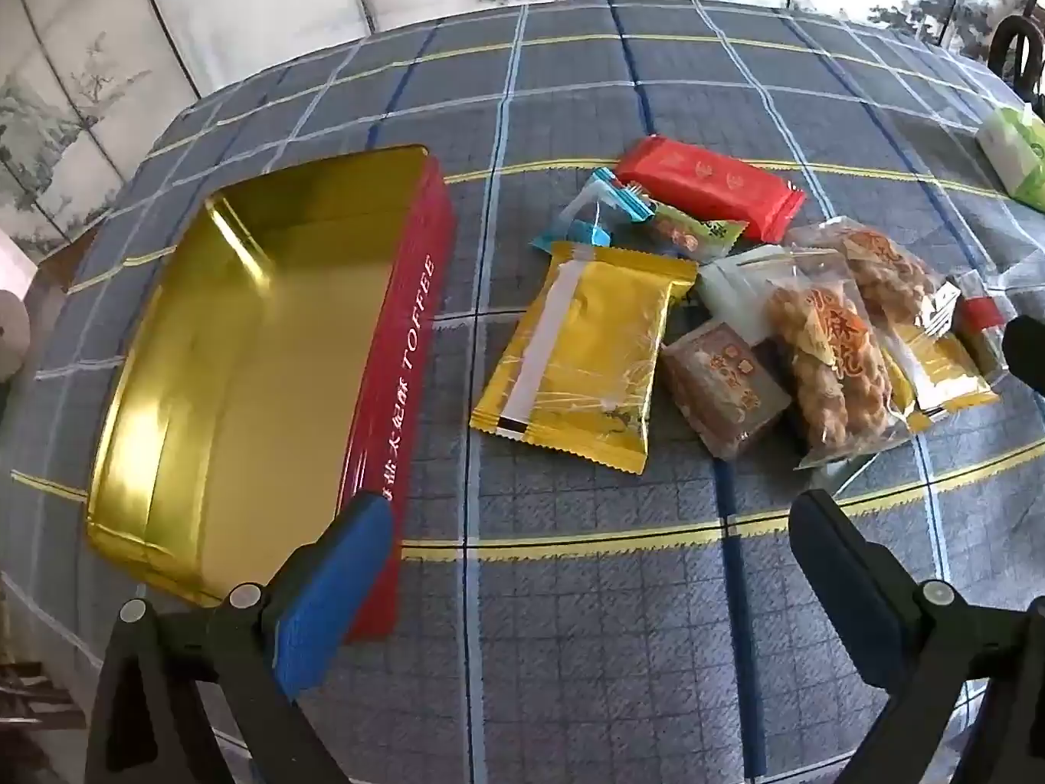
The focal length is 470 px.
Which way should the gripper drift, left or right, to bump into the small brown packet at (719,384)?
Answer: Right
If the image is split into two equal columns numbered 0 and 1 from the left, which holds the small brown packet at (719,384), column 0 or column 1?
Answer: Column 1
